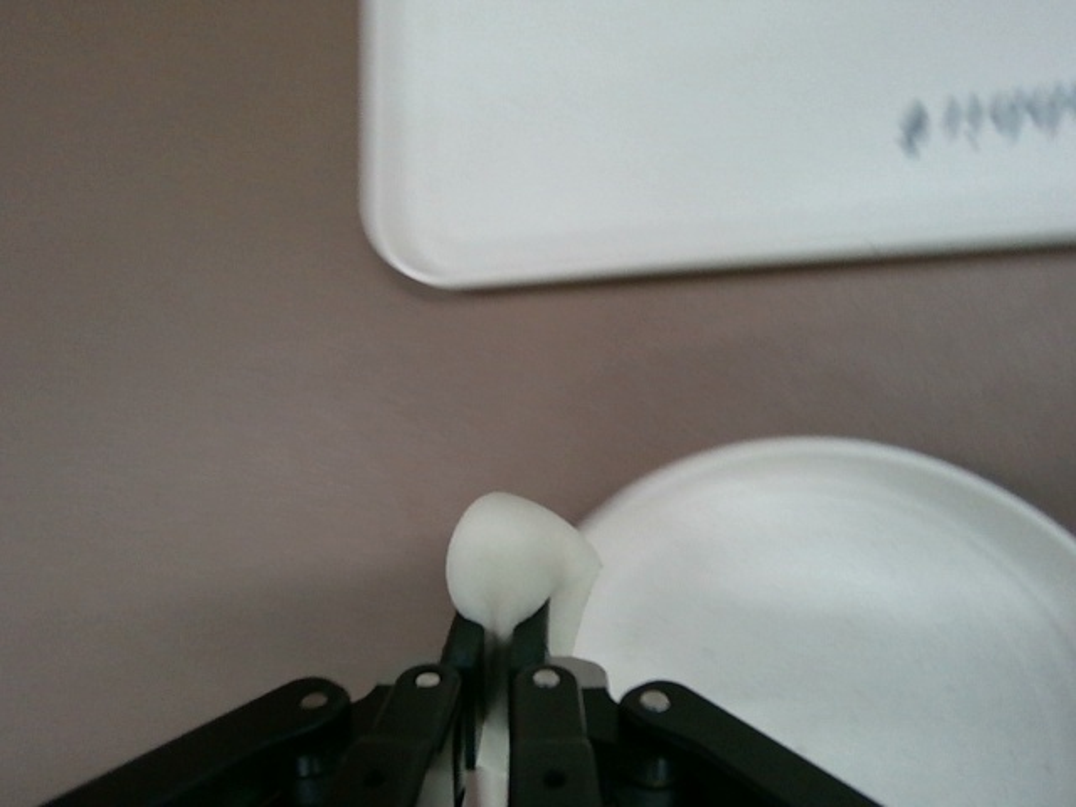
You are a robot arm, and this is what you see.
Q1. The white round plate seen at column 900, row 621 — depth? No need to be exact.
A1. Around 20 centimeters.

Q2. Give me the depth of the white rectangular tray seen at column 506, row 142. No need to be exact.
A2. Around 24 centimeters.

